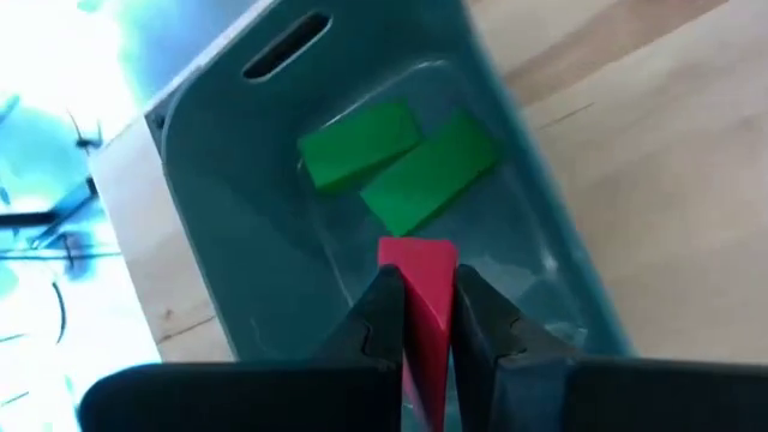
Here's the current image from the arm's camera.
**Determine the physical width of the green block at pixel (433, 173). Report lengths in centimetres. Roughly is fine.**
3

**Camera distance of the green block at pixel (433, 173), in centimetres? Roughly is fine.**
20

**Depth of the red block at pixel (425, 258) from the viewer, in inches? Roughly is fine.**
4

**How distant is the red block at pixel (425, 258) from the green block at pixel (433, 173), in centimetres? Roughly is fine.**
11

